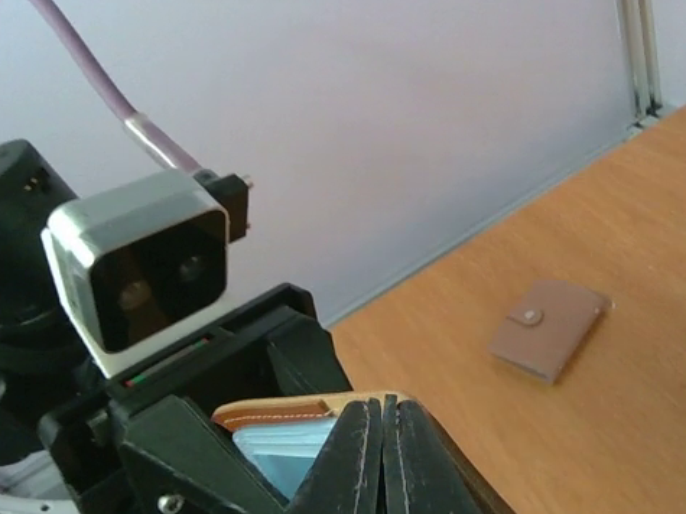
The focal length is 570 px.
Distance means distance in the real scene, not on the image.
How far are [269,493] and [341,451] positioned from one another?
8.0cm

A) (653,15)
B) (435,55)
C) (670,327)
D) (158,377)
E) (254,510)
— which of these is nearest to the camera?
(254,510)

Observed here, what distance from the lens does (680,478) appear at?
0.424m

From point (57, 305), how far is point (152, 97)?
399 mm

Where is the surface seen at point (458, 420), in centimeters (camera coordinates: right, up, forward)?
(11.1, -15.6, 54.4)

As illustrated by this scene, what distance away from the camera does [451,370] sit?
1.930ft

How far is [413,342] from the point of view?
637 mm

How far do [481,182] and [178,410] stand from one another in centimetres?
66.7

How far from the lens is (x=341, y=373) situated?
0.615 ft

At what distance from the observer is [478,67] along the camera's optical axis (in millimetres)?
682

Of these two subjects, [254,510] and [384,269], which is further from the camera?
[384,269]

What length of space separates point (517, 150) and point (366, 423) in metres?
0.743

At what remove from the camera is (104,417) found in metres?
0.181

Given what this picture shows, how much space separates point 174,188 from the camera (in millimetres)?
161

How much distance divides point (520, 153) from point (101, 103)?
52.5cm

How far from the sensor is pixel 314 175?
681mm

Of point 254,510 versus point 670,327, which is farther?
point 670,327

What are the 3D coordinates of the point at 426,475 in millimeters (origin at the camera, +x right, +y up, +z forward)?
(10, -26, 68)

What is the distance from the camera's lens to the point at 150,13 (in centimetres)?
53.8

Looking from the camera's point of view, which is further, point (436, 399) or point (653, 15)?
point (653, 15)

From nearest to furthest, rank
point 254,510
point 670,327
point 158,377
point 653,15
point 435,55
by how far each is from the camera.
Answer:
point 254,510 < point 158,377 < point 670,327 < point 435,55 < point 653,15

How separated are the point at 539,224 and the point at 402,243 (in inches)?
7.28

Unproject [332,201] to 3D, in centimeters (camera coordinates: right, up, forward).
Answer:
(-1.2, 6.9, 70.8)
